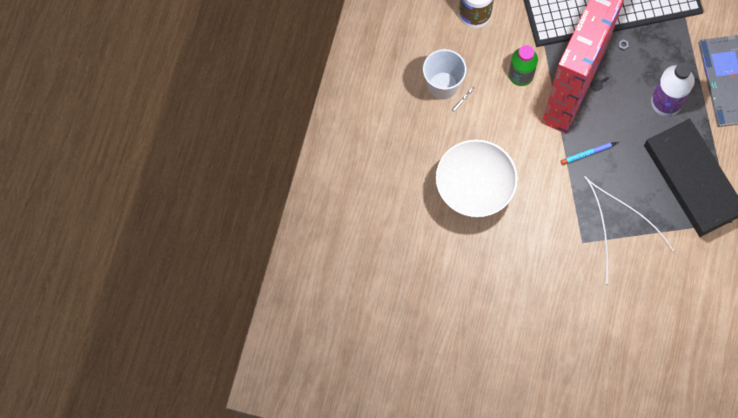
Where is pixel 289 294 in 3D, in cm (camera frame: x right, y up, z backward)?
(-15.7, -16.9, -263.8)

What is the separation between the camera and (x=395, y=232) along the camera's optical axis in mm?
2673

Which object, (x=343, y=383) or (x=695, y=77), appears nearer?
(x=343, y=383)

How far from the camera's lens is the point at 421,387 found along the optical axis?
101.50 inches

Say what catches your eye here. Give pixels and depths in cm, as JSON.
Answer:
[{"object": "bottle", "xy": [523, 65], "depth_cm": 268.1}]

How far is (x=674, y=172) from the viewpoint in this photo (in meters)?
2.66

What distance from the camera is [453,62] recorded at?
8.935 ft

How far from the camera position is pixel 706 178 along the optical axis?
2660 millimetres

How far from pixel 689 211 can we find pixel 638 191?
0.11 metres

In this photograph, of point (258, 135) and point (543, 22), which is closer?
point (543, 22)

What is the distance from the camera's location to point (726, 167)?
2.70 metres

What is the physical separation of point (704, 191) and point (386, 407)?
0.76 meters

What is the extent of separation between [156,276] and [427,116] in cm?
92.5

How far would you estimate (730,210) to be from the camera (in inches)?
103.90

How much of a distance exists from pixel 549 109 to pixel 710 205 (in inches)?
14.52

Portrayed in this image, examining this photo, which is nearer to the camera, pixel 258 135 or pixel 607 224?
pixel 607 224

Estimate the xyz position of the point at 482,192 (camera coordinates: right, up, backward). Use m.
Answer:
(0.228, 0.032, -2.691)

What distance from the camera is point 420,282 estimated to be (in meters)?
2.64
